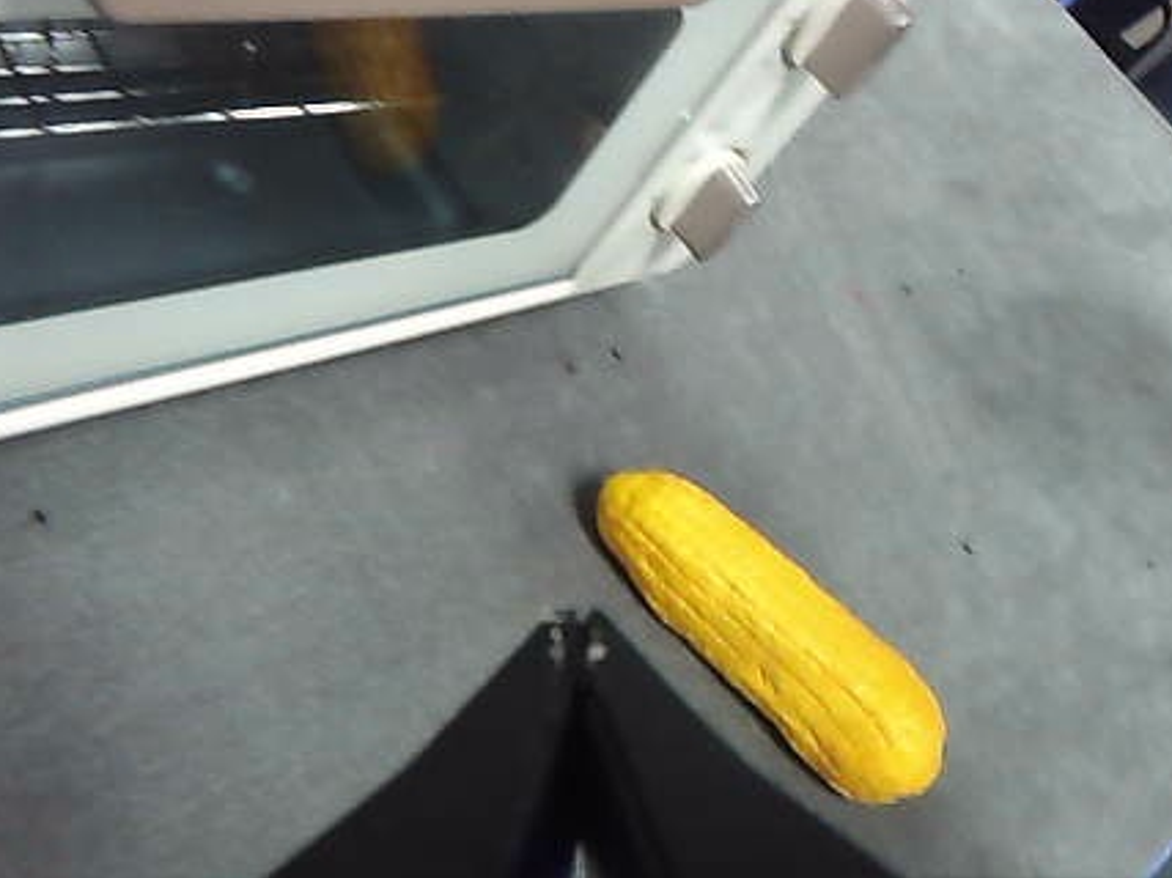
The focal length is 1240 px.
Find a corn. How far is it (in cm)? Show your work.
Pixel: (838, 690)
Edges: (617, 475), (930, 783)
Span in the image = sqrt((930 - 617)^2 + (783 - 475)^2) = 439 px
Real span ≈ 13.1 cm
Distance = focal length * real span / span in the image = 1240 * 13.1 / 439 = 37.0 cm
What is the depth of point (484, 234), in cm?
37.4
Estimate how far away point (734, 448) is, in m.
0.466
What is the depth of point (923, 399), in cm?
54.4
